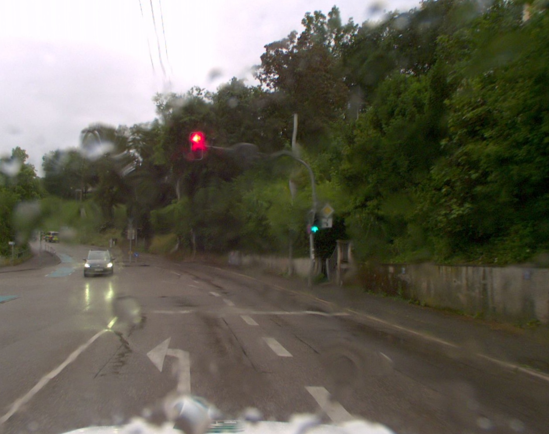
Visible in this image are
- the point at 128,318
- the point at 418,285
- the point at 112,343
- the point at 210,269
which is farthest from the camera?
the point at 210,269

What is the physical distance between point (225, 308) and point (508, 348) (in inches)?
271

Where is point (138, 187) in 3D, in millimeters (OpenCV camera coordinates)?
(-20470, -4343, 61628)

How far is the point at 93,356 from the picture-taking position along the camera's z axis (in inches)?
236

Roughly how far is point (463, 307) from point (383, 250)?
489 centimetres

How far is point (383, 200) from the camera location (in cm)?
1732

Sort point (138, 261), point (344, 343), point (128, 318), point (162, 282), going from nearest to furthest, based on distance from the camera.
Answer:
point (344, 343) → point (128, 318) → point (162, 282) → point (138, 261)

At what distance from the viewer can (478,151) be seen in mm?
10368

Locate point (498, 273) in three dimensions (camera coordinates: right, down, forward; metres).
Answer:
(4.98, 1.34, 10.74)

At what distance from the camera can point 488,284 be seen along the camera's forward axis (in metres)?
11.1

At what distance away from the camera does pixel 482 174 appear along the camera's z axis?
487 inches

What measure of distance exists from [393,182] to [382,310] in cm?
626

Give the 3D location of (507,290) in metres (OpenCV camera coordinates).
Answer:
(5.06, 1.68, 10.47)

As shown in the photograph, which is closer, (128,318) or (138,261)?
(128,318)

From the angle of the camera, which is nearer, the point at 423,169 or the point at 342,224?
the point at 423,169

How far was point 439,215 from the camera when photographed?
43.4ft

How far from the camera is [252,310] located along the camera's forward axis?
471 inches

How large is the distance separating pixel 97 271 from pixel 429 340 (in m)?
21.4

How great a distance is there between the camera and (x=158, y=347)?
6.66 metres

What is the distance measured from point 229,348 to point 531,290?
671cm

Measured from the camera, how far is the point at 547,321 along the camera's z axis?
9415 millimetres

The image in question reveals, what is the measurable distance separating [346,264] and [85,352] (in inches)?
564

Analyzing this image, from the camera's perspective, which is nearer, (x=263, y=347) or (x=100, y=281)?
(x=263, y=347)
